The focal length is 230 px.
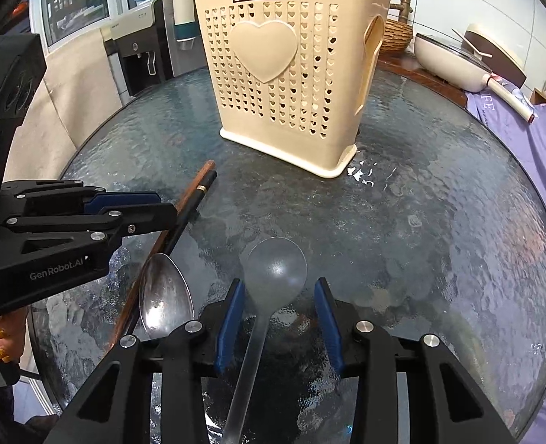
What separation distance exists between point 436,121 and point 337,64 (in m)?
0.285

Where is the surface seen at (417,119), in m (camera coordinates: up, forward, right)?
(0.152, 0.262, 0.211)

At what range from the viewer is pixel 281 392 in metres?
0.096

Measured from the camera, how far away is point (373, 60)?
0.118 meters

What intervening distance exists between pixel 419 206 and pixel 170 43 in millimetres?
861

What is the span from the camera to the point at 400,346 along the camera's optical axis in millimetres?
66

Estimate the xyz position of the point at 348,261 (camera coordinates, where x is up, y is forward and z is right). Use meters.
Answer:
(-0.025, 0.140, 0.049)

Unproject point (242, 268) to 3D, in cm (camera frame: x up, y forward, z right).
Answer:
(-2.9, 14.0, -1.9)

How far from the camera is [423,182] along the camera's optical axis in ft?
0.602

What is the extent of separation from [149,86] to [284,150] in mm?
910

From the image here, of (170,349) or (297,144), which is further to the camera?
(297,144)

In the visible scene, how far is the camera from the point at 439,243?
0.471 ft

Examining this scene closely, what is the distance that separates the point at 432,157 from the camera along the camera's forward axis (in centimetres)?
20.7

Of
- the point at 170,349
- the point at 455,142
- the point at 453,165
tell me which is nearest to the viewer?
the point at 170,349

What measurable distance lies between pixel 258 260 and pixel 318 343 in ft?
0.205

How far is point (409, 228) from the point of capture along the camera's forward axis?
0.153m

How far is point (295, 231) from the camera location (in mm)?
155

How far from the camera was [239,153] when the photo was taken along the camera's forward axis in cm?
20.8

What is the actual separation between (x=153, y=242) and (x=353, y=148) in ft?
0.620

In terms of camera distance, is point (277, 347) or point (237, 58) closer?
point (277, 347)

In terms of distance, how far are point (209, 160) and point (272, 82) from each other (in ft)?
0.299

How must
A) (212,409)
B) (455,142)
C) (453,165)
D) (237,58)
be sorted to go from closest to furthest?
(212,409) < (237,58) < (453,165) < (455,142)

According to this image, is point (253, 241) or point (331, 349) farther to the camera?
point (253, 241)
